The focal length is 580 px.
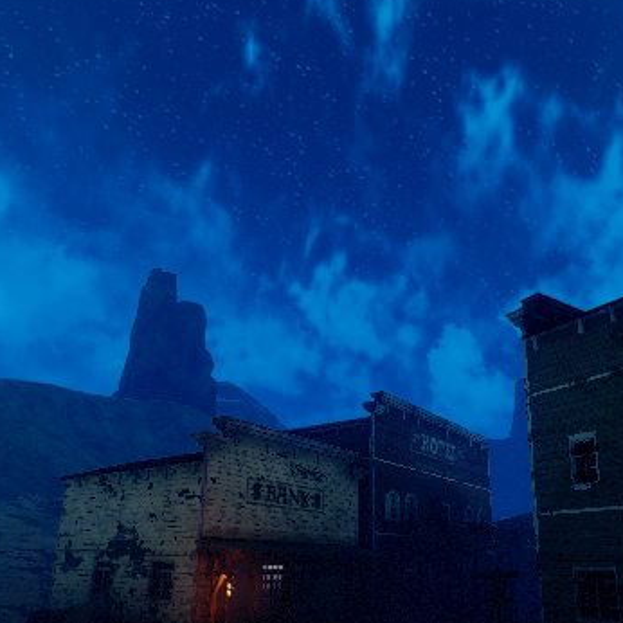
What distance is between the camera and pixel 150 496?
2325 centimetres

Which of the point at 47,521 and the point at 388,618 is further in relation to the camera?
the point at 47,521

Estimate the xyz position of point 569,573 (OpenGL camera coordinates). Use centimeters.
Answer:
(778, -787, -1579)

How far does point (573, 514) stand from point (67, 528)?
72.6 feet

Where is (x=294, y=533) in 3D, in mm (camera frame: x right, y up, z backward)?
(-763, -9856, -24316)

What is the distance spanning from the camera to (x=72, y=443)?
70.6 m

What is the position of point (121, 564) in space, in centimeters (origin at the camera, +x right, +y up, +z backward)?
(-780, -1045, -2293)

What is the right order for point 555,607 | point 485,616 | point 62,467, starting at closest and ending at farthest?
point 555,607 → point 485,616 → point 62,467

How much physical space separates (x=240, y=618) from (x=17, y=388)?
5806cm

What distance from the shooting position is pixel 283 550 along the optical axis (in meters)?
21.1

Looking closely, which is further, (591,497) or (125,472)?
(125,472)

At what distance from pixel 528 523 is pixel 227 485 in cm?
3163

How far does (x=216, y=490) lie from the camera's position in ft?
71.5

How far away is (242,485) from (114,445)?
62.0 metres

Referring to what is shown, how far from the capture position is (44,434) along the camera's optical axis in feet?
218

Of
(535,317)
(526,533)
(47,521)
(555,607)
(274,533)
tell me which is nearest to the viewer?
(555,607)

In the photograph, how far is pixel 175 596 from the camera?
2028 centimetres

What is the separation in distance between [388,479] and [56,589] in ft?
56.4

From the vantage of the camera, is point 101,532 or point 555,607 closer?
point 555,607

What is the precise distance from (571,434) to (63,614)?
19.1 meters

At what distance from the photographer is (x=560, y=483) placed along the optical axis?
17.0 metres

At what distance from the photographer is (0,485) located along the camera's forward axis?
174ft

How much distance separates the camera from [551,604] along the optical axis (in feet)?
52.5
